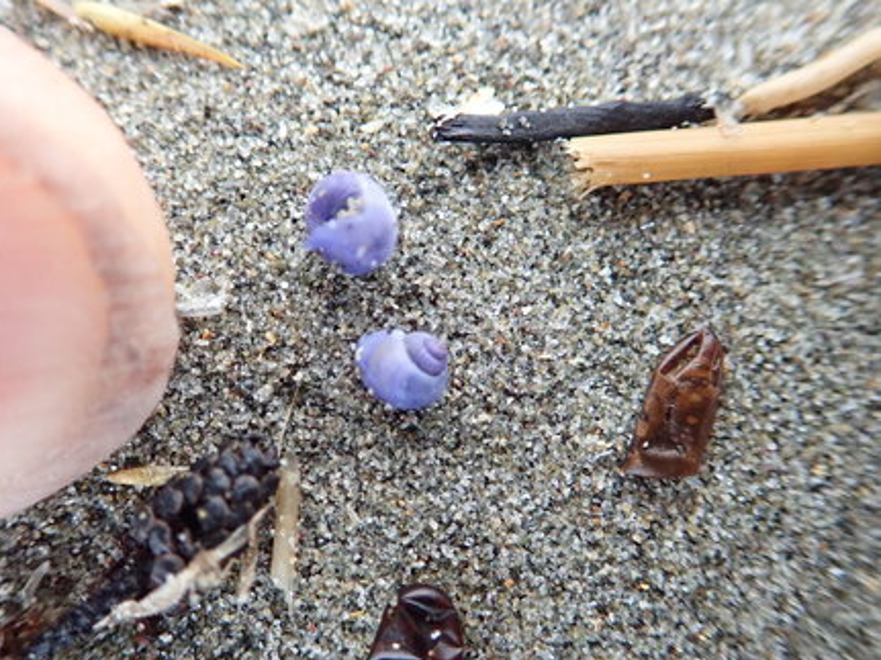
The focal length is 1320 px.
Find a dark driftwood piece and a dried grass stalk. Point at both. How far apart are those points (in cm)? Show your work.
Dark driftwood piece: pixel (573, 121), depth ~ 6.0 cm
Dried grass stalk: pixel (287, 532), depth ~ 5.9 cm
Offset across the image ~ 2.3 cm
Depth offset = 6.0 - 5.9 = 0.1 cm
Distance = sqrt(offset across the image**2 + depth offset**2) = sqrt(2.3**2 + 0.1**2) = 2.3 cm
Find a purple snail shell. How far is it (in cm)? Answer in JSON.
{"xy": [350, 221], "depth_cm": 5.7}
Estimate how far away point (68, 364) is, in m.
0.05
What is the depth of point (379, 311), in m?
0.06
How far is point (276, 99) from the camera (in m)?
0.06
